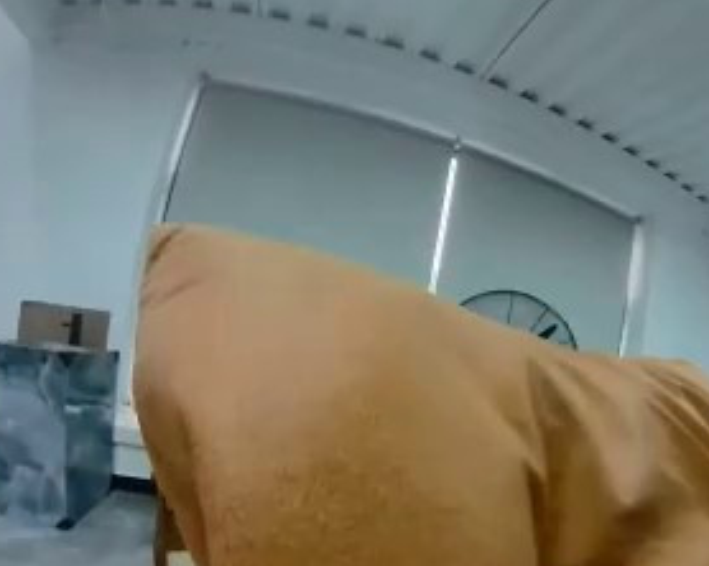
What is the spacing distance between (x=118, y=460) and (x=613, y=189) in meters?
4.048

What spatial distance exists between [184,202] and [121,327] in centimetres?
85.7

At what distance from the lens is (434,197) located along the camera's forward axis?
8.955 feet

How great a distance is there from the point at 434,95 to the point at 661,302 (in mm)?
2500

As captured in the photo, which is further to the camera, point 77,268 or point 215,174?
point 215,174

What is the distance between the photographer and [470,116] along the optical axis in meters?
2.673

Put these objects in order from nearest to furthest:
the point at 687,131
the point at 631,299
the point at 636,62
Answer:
the point at 636,62 < the point at 687,131 < the point at 631,299

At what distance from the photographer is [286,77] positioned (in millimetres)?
2603

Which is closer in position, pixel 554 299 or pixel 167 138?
pixel 167 138

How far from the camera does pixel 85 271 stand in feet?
7.145

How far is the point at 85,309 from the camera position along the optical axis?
2059 mm

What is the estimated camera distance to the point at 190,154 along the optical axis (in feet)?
8.334

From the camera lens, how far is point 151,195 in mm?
2319

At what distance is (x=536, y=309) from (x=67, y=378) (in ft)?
7.350

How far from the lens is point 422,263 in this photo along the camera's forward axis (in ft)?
8.659

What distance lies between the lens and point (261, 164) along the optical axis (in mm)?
2592

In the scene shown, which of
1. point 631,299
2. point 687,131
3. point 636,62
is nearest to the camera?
point 636,62

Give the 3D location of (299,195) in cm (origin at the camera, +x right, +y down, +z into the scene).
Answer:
(-35.5, -57.2, 259.2)

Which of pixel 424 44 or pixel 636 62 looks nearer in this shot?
pixel 636 62

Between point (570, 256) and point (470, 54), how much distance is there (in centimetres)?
164.4

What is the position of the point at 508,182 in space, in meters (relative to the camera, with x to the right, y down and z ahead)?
(1.131, -0.805, 2.844)

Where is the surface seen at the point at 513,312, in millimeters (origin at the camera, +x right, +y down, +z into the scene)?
(804, 124, 1864)

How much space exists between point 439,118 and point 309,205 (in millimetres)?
1094
